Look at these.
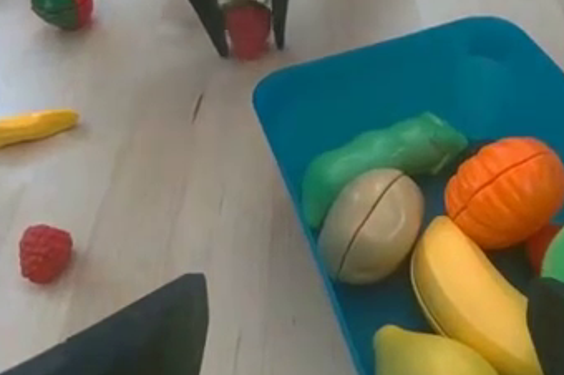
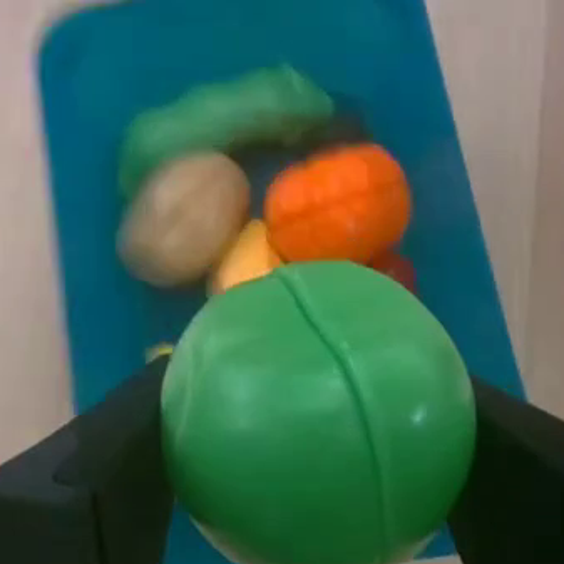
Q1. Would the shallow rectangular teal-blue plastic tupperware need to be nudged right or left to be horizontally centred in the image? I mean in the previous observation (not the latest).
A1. left

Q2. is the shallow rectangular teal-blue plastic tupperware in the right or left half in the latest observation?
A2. left

